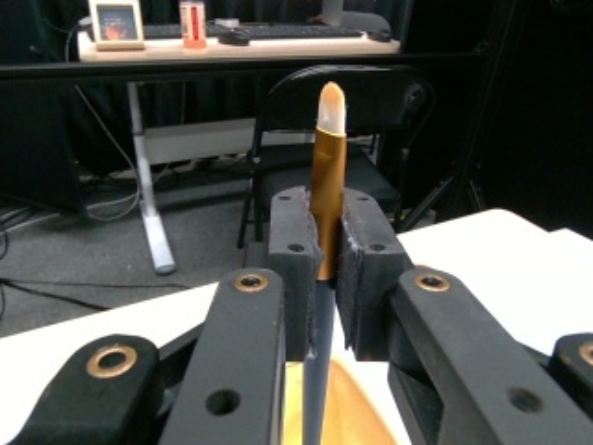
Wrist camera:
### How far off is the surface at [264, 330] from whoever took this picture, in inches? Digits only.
2.4

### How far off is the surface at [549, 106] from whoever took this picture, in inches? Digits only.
44.3

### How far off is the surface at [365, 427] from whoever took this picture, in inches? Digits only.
8.4

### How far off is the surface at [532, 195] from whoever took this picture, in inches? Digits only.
48.3

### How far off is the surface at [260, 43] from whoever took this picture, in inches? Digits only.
48.0

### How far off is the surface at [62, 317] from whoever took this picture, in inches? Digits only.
48.4

